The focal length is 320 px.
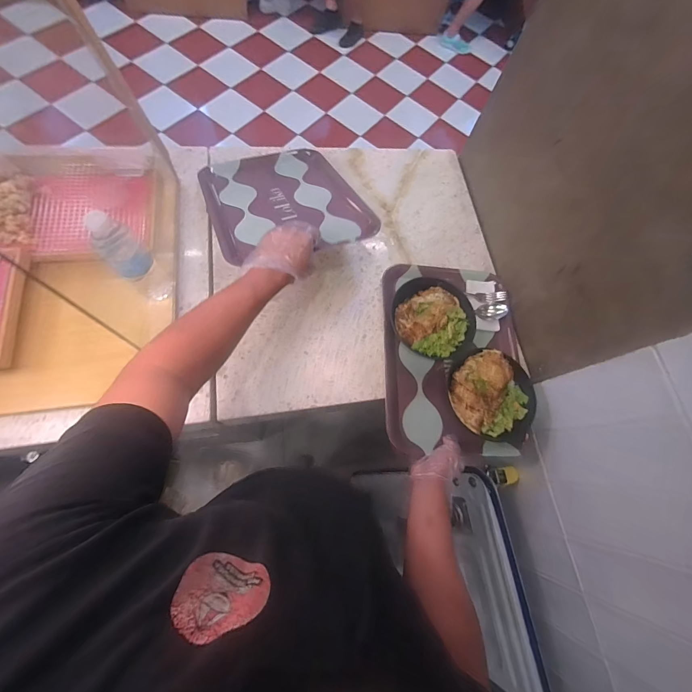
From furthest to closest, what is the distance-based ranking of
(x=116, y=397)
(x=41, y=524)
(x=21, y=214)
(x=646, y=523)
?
(x=21, y=214)
(x=646, y=523)
(x=116, y=397)
(x=41, y=524)

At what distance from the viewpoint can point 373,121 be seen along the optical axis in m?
2.342

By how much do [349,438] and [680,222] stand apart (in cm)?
130.7

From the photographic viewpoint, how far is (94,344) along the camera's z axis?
0.631 meters

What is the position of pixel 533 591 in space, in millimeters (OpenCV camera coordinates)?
(445, 582, 765)

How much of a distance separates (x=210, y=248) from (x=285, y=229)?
0.927 ft

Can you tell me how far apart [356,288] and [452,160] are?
0.529m

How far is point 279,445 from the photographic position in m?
1.512

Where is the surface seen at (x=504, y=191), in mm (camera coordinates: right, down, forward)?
(383, -371, 778)

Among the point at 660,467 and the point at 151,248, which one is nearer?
the point at 660,467

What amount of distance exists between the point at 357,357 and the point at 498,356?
11.41 inches

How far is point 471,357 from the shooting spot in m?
0.672

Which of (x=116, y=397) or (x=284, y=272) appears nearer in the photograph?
(x=116, y=397)

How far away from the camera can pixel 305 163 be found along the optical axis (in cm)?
83.3

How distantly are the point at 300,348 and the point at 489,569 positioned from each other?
64.9 cm

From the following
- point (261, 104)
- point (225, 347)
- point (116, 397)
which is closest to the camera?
point (116, 397)

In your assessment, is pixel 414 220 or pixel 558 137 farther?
pixel 414 220

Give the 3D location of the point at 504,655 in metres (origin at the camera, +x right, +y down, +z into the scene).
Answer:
(0.342, 0.666, 0.696)

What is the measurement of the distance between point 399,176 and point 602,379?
0.688 meters

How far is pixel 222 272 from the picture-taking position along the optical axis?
2.401 ft

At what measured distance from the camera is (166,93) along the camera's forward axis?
7.098 ft

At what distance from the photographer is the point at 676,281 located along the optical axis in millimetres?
444

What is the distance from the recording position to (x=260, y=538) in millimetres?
273
